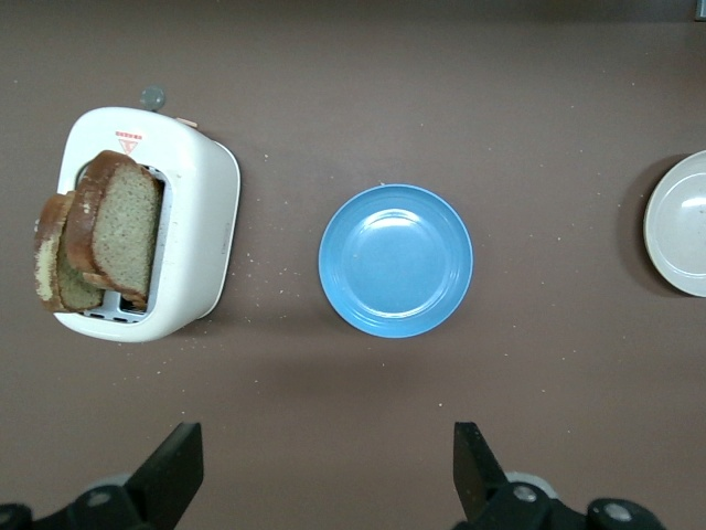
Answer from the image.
Of the gripper's left or right sides in the wrist camera view, which one has the toaster?
Left
If something struck the toaster on its left as seen in the photo, would the toaster move toward the middle or the edge of the frame?
The middle
